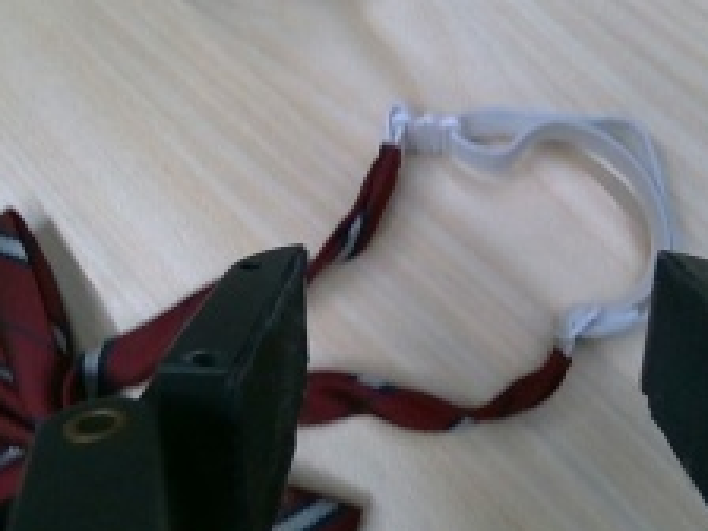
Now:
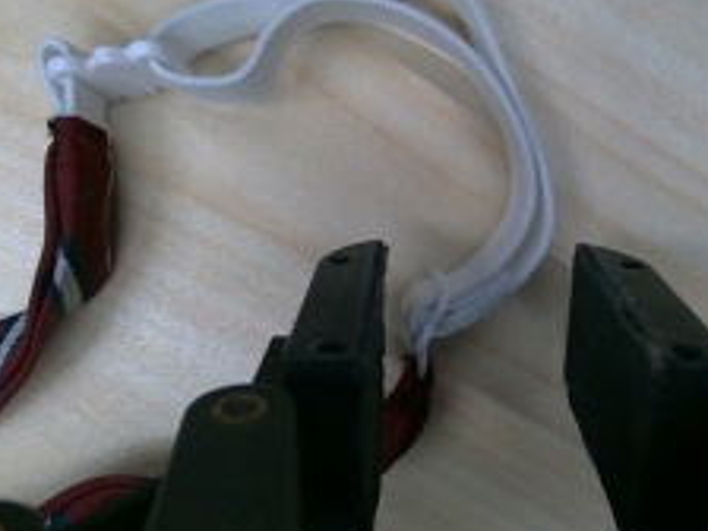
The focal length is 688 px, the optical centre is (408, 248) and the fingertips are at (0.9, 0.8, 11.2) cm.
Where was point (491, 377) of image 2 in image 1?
[598, 380]
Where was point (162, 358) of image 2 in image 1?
[381, 311]
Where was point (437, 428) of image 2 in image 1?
[555, 405]
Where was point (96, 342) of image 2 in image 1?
[341, 290]
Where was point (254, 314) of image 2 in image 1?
[451, 300]
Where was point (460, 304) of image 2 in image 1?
[602, 320]
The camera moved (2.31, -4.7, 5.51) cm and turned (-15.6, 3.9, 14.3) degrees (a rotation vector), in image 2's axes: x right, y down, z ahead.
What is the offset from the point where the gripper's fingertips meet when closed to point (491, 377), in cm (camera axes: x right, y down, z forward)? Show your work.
Match in image 1: (598, 380)
Lens distortion: small
Without the rotation = (598, 380) rotated by (15.6, -3.9, -14.3) degrees = (551, 148)
Shift in y = 148 - 377 = -229 px
Pixels from centre = 148 - 248 = -100 px
Depth = (focal length * move down - pixels from centre * move ahead) / shift = (688 * (-4.7) - (-100) * 5.51) / (-229) = (-3233.6 - (-551)) / (-229) = -2682.6 / (-229) = 11.7 cm
Right of the camera = (x - centre x) * depth / focal length = (491 - 408) * 11.7 / 688 = 1.4 cm
Down from the camera = (y - centre y) * depth / focal length = (377 - 248) * 11.7 / 688 = 2.2 cm
From the fingertips = (right, down, depth) - fingertips = (1.4, 2.2, 11.7) - (0.9, 0.8, 11.2) = (0.5, 1.4, 0.5) cm
Is that point where the fingertips would close? maybe
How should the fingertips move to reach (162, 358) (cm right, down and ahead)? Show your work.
Match in image 1: (381, 311)
Lens distortion: small
Without the rotation = (381, 311) rotated by (15.6, -3.9, -14.3) degrees = (327, 135)
Shift in y = 135 - 358 = -223 px
Pixels from centre = 135 - 248 = -113 px
Depth = (focal length * move down - pixels from centre * move ahead) / shift = (688 * (-4.7) - (-113) * 5.51) / (-223) = (-3233.6 - (-622.63)) / (-223) = -2610.97 / (-223) = 11.7 cm
Right of the camera = (x - centre x) * depth / focal length = (162 - 408) * 11.7 / 688 = -4.2 cm
Down from the camera = (y - centre y) * depth / focal length = (358 - 248) * 11.7 / 688 = 1.9 cm
From the fingertips = (right, down, depth) - fingertips = (-4.2, 1.9, 11.7) - (0.9, 0.8, 11.2) = (-5.1, 1.1, 0.5) cm
Is that point where the fingertips would close? no
